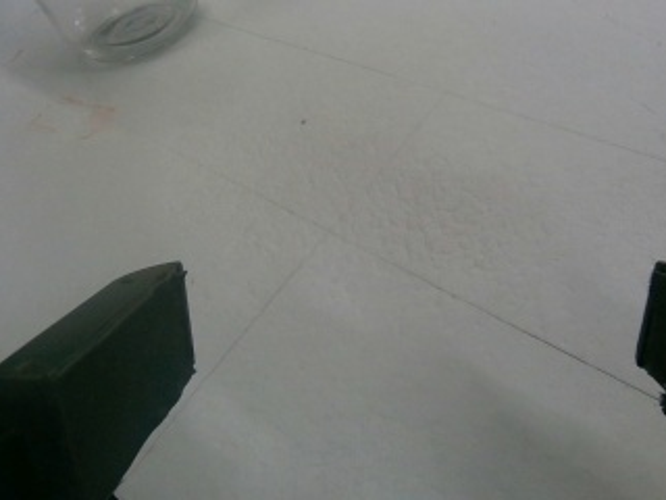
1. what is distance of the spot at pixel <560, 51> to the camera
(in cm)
About 21.2 cm from the camera.
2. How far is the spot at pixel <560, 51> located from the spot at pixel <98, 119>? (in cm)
About 24.0 cm.
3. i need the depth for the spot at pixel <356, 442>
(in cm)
Close to 13.6 cm.
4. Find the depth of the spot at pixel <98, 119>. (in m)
Looks like 0.250 m.
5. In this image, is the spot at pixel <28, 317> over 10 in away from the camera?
No
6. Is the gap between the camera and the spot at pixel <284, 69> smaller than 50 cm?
Yes
